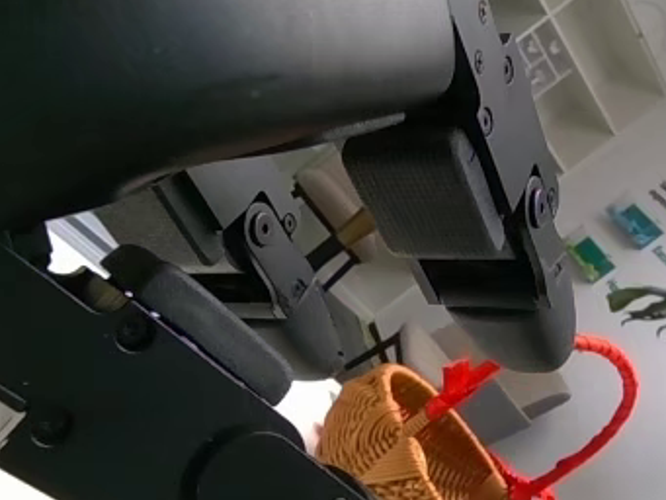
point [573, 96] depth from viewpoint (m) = 4.206
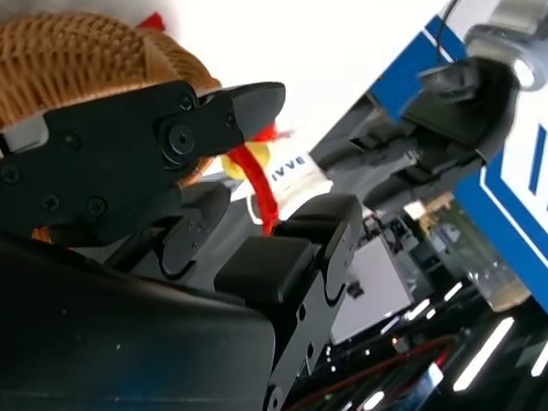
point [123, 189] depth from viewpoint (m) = 0.084
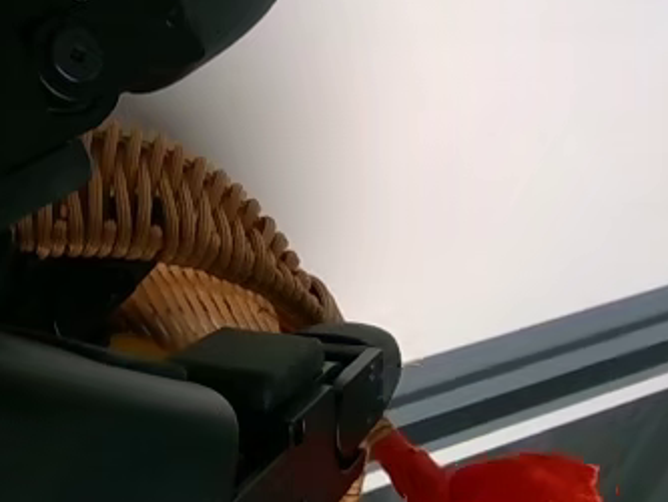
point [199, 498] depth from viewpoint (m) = 0.080
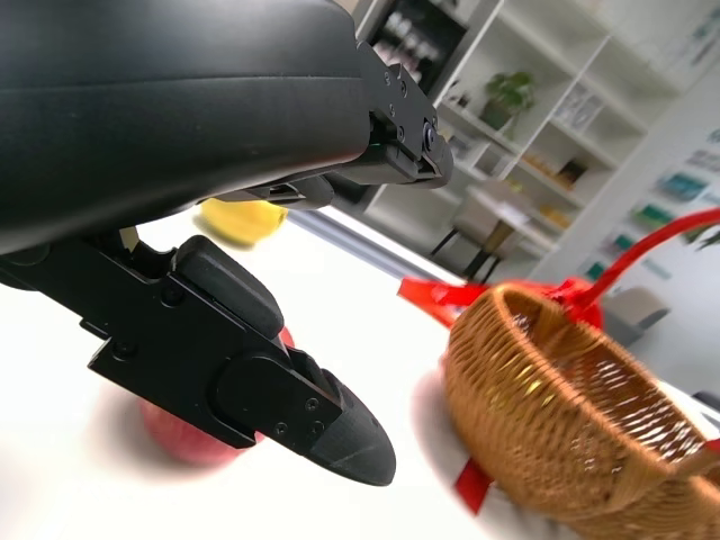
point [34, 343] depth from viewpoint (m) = 0.175
